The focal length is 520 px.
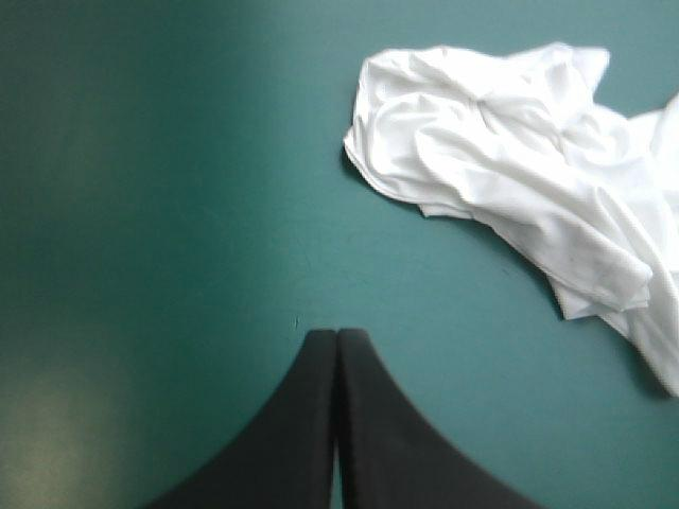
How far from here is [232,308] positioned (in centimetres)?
34.0

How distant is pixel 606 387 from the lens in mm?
344

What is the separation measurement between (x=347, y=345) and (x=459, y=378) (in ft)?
0.837

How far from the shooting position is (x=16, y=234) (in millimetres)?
344

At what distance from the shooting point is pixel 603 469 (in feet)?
1.072

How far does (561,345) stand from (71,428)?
0.309 meters

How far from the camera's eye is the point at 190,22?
41.2 centimetres

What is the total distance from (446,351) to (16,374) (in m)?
0.263

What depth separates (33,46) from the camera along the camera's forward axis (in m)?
0.392

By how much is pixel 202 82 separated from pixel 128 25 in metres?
0.074

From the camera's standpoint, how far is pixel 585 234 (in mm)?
331

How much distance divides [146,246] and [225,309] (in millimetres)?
68

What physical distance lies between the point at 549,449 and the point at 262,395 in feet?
0.591

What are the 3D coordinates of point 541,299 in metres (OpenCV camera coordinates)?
(0.140, 0.049, 0.360)

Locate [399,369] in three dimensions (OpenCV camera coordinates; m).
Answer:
(0.041, 0.090, 0.336)

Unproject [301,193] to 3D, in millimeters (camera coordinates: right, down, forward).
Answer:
(-24, -25, 371)

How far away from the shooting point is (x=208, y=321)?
33.6 cm

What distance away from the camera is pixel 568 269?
1.127ft
